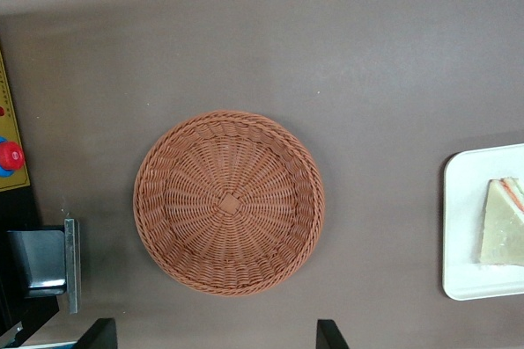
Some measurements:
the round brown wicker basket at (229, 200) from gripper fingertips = 15.9 in
